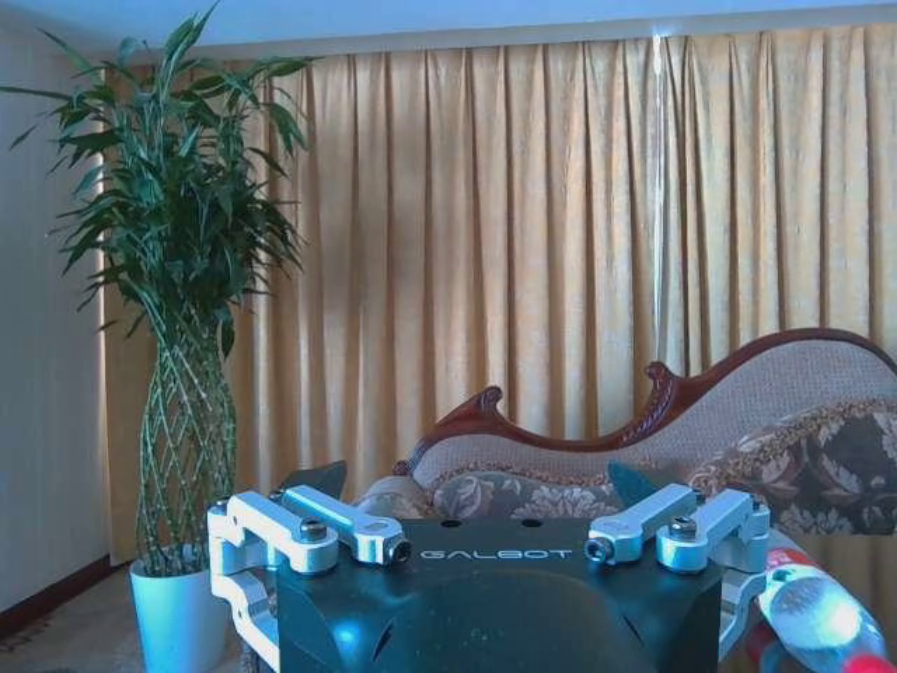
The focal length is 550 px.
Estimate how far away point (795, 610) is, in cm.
43.3
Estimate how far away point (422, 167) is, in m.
2.457
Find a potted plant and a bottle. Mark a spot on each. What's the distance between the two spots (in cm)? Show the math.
Potted plant: pixel (182, 223), depth ≈ 172.1 cm
Bottle: pixel (823, 627), depth ≈ 41.3 cm
Gap in the image plane ≈ 126.8 cm
Depth gap = 172.1 - 41.3 = 130.8 cm
Distance = sqrt(gap in the image plane^2 + depth gap^2) = sqrt(126.8^2 + 130.8^2) = 182.2 cm
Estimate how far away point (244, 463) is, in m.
2.492
